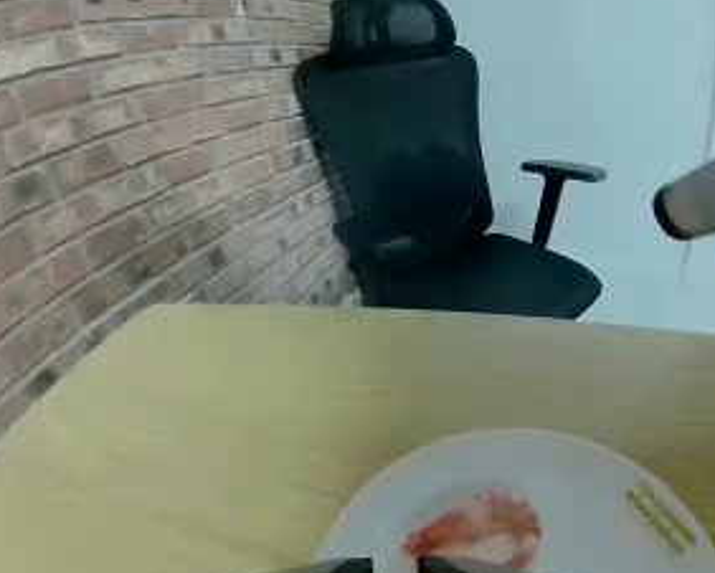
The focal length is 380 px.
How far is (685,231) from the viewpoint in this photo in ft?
0.372

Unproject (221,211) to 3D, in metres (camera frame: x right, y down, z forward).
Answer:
(-0.271, -0.154, 0.765)

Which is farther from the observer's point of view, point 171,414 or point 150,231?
point 150,231

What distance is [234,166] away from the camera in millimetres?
788

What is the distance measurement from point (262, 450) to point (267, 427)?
0.017m

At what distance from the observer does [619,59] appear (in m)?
0.936

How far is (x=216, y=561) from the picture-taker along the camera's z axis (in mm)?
141

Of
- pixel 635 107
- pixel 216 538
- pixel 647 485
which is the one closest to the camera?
pixel 647 485

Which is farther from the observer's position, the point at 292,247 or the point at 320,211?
the point at 320,211

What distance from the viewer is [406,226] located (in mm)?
1026

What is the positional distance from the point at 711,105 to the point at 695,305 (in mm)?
659

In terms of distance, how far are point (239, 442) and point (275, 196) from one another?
771 mm

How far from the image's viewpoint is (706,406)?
14.7 cm

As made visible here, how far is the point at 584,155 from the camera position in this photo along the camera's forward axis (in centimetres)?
108.5

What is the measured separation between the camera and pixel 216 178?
2.463ft

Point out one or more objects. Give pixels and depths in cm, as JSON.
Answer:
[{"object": "black office chair", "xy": [429, 173], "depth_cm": 103.3}, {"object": "white plate", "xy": [695, 569], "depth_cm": 8.0}]

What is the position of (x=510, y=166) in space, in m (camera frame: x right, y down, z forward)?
(0.491, -0.409, 1.200)

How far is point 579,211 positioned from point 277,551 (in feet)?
4.326
